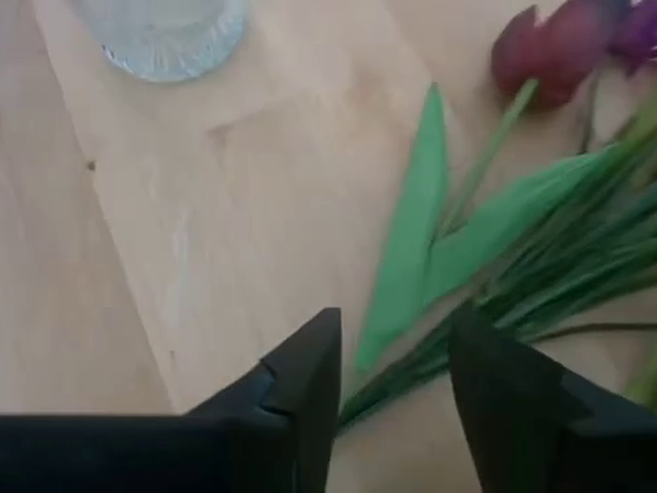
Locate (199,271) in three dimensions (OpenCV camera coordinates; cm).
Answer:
(-4.6, 0.9, 16.0)

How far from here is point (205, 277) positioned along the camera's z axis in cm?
15.9

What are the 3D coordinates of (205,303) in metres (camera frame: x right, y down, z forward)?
(-0.042, 0.020, 0.157)

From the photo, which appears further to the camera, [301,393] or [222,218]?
[222,218]

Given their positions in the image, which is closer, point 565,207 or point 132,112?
point 565,207

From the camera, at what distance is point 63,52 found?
190 mm

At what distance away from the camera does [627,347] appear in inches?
5.53

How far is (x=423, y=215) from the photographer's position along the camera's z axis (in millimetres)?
149

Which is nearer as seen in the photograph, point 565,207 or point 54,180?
point 565,207

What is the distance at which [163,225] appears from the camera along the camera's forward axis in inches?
6.52

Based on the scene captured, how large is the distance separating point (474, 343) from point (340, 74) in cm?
13.3

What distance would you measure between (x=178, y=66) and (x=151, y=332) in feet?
0.332

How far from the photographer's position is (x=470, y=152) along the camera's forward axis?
0.168 m

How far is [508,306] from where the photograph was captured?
142 millimetres

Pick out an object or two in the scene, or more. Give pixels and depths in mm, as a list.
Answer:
- dark red tulip [549,49]: 147 mm

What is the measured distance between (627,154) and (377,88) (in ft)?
0.313

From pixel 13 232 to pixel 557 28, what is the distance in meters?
0.207

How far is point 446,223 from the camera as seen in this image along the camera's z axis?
15.3 centimetres
